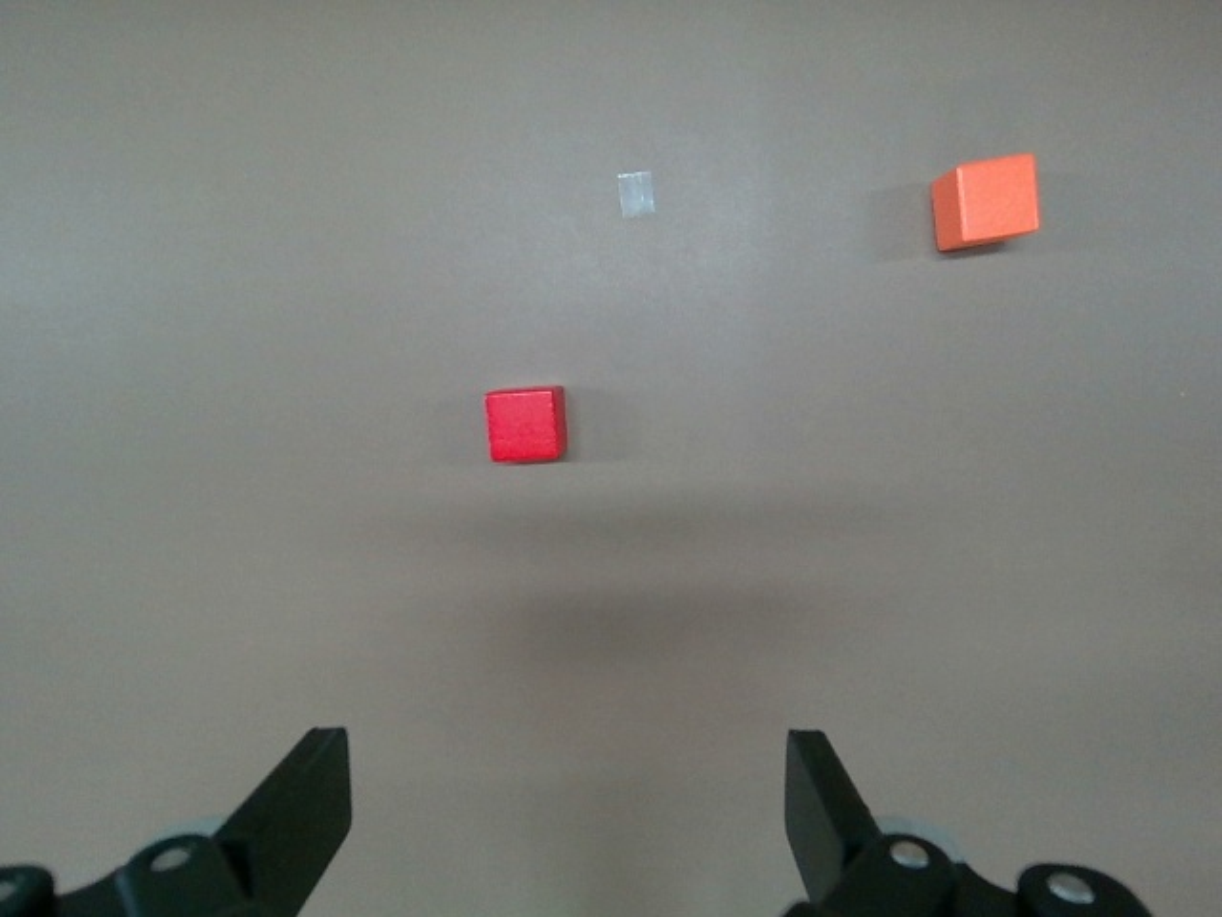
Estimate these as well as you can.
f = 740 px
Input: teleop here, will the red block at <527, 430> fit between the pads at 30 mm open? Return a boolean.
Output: false
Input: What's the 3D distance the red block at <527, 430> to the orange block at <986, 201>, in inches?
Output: About 13.4 in.
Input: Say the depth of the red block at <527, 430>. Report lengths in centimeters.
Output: That's 52.2 cm.
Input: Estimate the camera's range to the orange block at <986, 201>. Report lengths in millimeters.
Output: Estimated at 478 mm.
